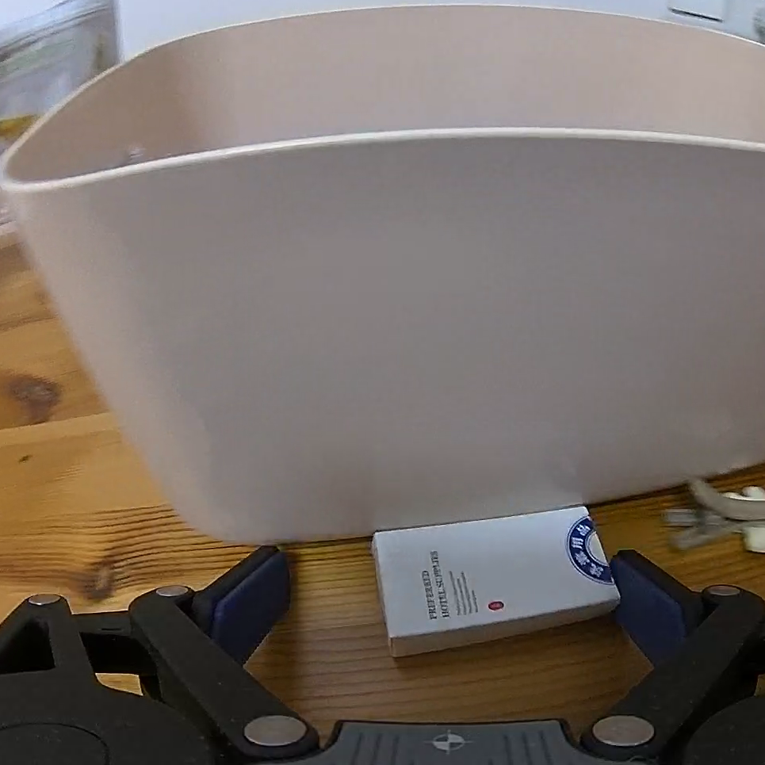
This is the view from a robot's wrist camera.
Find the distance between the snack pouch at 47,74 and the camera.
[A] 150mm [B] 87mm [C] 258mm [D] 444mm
[C]
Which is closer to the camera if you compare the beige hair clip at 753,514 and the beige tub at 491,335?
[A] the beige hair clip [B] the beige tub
[B]
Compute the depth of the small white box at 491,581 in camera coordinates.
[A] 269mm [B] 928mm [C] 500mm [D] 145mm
[D]
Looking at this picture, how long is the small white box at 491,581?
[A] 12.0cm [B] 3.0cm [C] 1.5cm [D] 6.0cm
[D]
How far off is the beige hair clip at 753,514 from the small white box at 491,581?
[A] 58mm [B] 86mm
[B]
